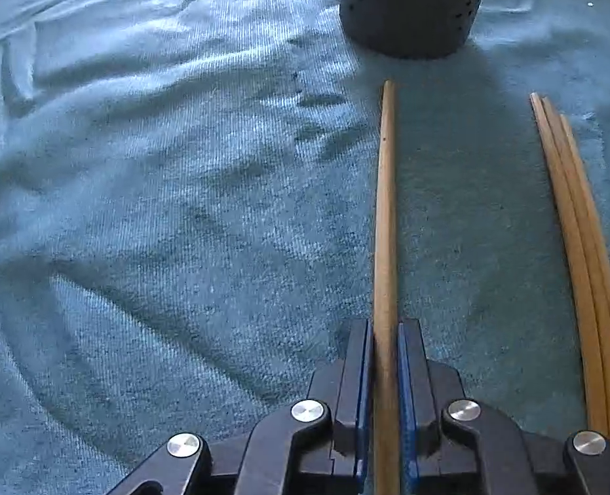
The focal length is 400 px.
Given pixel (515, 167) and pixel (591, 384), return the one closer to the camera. pixel (591, 384)
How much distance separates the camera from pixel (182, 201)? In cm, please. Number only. 15.2
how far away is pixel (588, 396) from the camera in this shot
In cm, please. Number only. 11.1
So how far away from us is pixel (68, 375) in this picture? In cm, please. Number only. 12.4
